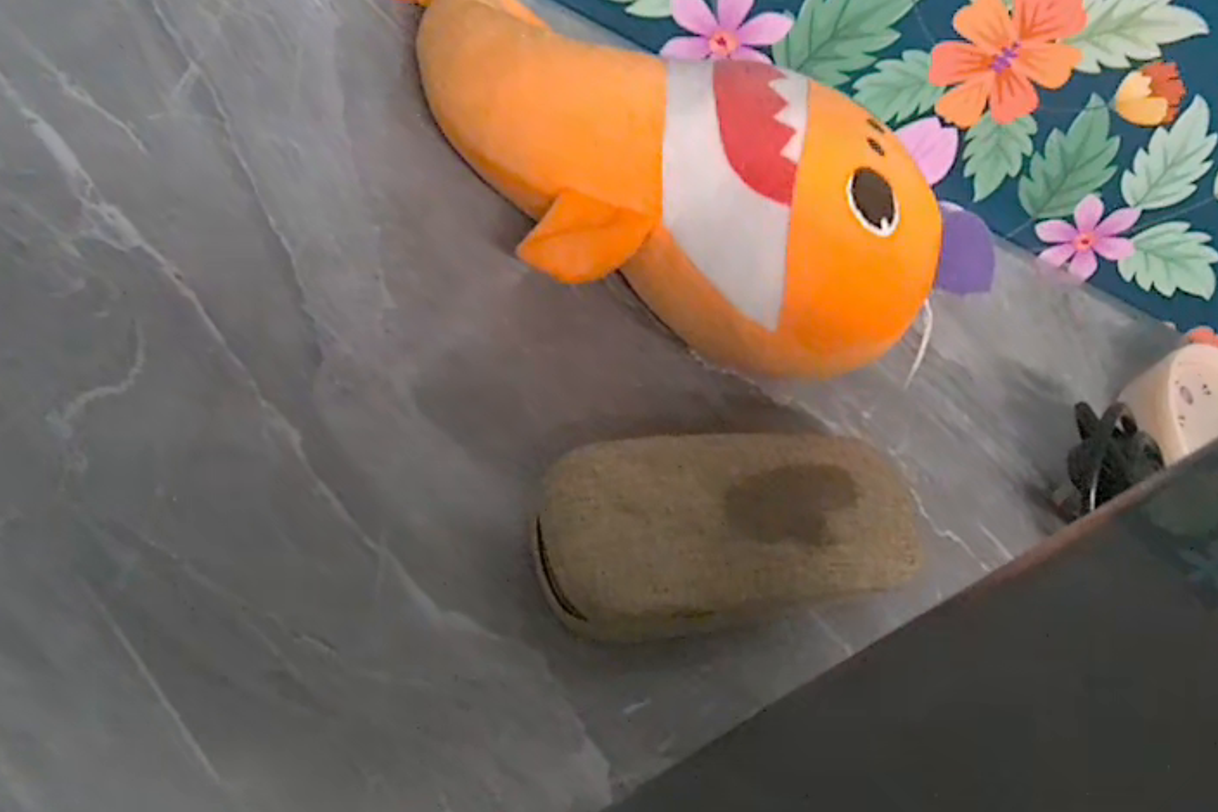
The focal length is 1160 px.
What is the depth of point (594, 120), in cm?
39.5
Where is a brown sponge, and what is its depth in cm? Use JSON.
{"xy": [691, 535], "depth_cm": 37.6}
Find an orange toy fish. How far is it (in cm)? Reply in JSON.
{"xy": [713, 182], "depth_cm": 39.0}
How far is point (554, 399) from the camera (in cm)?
41.4
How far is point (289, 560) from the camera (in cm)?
33.7
